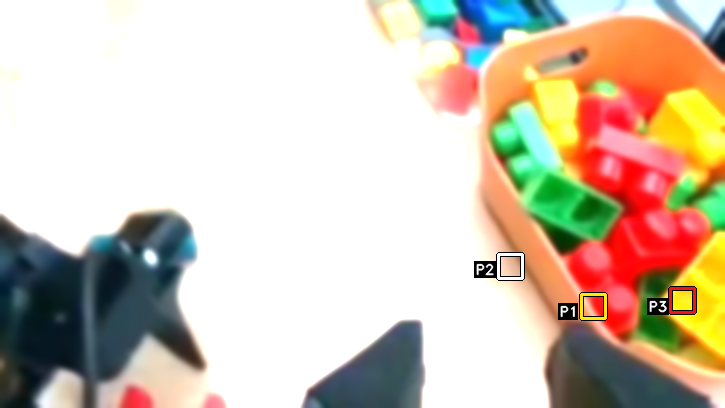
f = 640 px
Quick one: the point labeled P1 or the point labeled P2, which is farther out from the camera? The point labeled P2
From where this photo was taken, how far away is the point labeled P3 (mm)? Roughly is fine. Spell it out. Four hundred five millimetres
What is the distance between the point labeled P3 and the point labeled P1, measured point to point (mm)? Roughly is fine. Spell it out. Sixty millimetres
